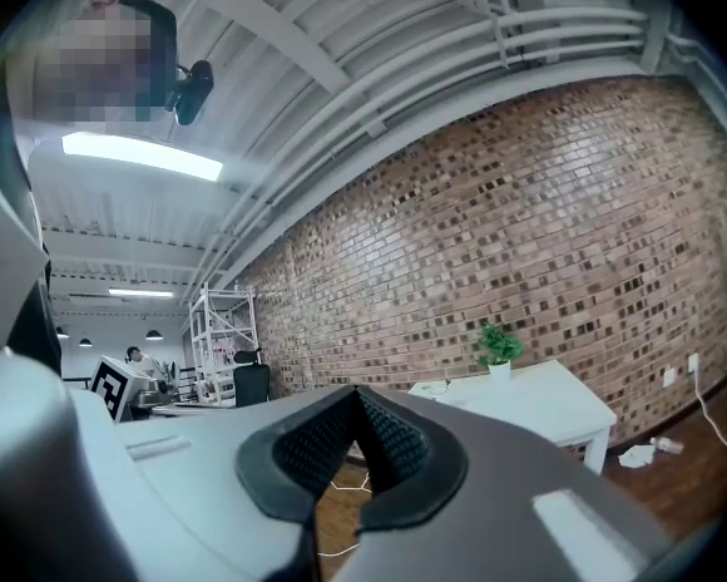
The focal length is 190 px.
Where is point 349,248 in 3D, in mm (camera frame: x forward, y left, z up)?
(1450, 111, 326)

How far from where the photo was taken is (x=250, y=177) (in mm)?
1737

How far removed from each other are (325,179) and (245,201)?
0.805 meters

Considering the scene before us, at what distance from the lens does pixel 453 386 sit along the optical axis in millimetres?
880

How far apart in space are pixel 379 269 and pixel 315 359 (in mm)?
975

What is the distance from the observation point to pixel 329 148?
130.1 cm

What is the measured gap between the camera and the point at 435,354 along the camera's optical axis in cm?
105.3

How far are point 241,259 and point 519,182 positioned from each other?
3.290 m

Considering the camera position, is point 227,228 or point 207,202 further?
point 227,228

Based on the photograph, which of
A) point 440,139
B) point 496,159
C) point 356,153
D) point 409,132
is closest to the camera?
point 496,159

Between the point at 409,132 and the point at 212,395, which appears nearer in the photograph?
the point at 409,132

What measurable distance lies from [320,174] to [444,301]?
5.263 ft

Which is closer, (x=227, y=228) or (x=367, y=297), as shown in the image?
(x=367, y=297)

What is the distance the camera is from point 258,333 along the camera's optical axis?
7.166ft

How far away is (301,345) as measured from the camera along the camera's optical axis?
5.601 feet

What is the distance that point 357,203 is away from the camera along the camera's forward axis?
142.8cm

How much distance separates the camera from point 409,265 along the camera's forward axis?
3.870ft

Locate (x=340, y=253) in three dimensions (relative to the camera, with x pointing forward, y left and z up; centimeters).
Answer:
(149.6, 18.5, 29.7)

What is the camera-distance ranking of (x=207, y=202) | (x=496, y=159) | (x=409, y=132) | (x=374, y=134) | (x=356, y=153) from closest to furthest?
(x=496, y=159) → (x=409, y=132) → (x=374, y=134) → (x=356, y=153) → (x=207, y=202)

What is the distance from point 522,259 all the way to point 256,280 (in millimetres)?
2651

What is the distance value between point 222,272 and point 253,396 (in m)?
2.490

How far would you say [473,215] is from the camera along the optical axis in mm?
972

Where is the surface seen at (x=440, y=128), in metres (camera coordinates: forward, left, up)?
(1.069, -0.555, 1.162)
